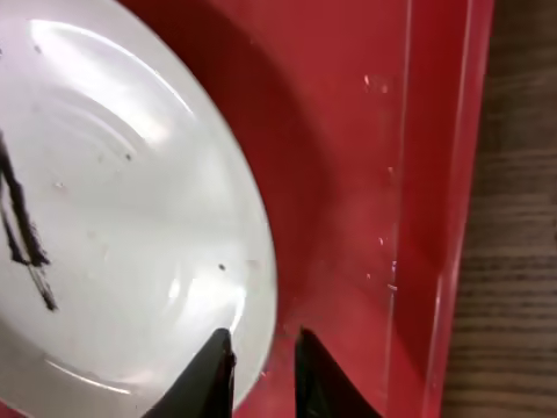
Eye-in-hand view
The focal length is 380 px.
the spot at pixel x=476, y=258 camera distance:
11.7 centimetres
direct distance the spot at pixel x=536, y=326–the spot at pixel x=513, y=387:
2.5 centimetres
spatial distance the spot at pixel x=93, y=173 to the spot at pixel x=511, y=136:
13.3 centimetres
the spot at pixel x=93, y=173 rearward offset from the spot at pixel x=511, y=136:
2.9 centimetres
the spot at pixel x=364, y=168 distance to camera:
11.5 centimetres
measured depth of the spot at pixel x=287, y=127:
11.7 centimetres
